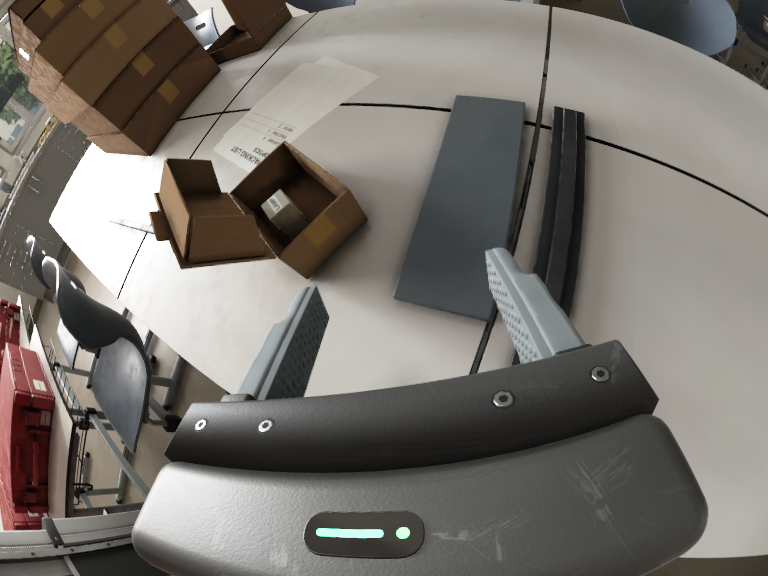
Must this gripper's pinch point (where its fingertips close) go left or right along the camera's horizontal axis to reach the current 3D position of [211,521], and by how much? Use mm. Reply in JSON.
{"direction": "left", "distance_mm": 41}

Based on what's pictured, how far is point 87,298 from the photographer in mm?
648

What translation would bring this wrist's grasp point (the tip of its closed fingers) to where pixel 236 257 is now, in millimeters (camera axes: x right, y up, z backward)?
(-159, 30, -150)

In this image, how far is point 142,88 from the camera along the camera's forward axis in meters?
0.59

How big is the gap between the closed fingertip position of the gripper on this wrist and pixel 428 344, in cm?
19.7

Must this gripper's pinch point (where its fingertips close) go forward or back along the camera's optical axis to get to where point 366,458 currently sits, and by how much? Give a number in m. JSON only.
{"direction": "back", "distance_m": 0.100}

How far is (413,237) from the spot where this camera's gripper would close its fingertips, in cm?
22.5

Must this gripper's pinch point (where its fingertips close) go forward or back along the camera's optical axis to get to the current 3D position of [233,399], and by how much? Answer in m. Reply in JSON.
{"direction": "back", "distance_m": 0.065}

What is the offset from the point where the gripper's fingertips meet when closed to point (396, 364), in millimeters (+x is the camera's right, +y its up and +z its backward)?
(4, -83, -186)

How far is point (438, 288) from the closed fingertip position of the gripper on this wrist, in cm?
19.4

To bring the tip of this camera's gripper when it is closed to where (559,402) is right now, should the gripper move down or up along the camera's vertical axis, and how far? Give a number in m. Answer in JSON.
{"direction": "down", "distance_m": 0.022}

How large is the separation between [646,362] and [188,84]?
1.19 meters

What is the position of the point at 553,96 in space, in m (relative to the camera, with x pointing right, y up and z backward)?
(0.270, 0.305, -0.400)

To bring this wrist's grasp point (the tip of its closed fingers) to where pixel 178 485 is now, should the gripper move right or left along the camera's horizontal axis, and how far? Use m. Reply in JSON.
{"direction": "left", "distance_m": 0.053}

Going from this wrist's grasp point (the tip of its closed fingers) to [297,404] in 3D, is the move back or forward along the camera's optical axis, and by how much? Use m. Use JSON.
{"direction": "back", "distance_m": 0.084}

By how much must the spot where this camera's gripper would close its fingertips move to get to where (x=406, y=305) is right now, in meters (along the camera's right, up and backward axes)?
(0.016, -0.020, -0.204)

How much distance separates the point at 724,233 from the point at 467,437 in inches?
20.12

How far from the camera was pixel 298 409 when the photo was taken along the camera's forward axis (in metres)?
0.07

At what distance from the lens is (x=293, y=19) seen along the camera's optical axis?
2.542ft

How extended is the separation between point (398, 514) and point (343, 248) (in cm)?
37.7
